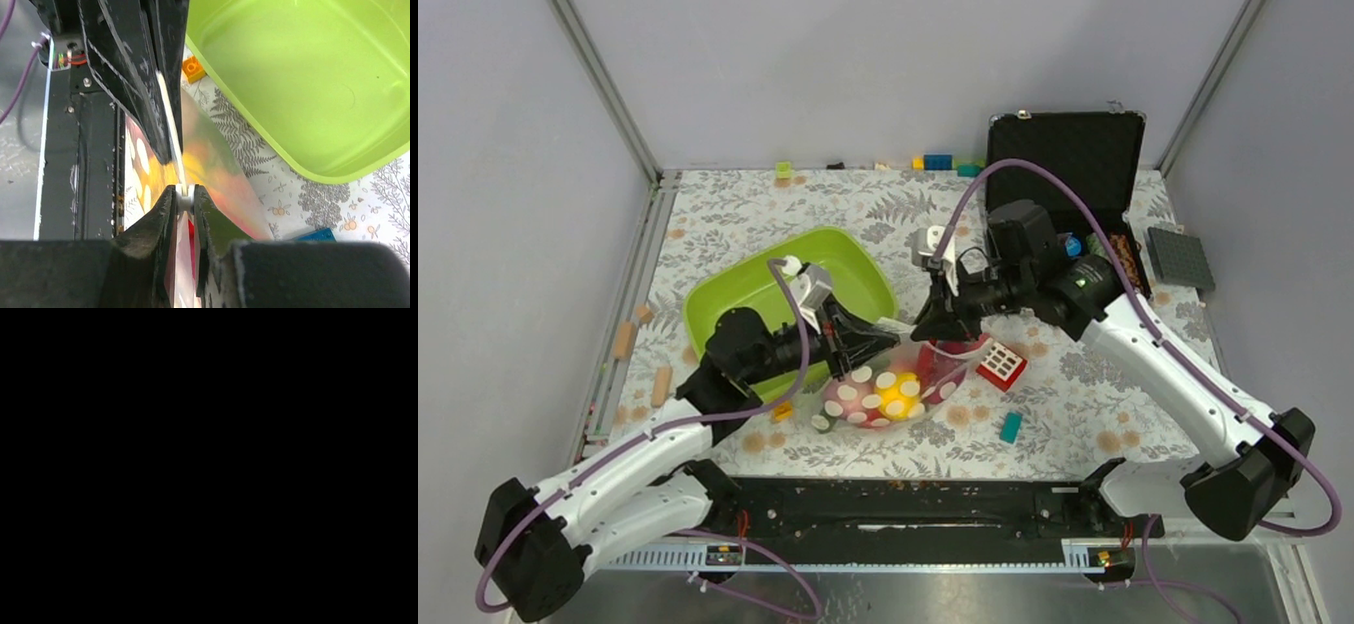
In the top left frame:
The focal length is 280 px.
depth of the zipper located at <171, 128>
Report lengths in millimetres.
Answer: ~142 millimetres.
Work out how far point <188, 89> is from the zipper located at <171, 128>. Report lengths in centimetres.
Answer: ~32.8 centimetres.
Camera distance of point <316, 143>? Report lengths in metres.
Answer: ~0.418 metres.
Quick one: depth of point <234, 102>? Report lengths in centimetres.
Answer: ~36.1 centimetres.
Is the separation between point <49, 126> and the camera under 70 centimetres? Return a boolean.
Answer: True
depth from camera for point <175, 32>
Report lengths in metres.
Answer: ~0.131 metres.
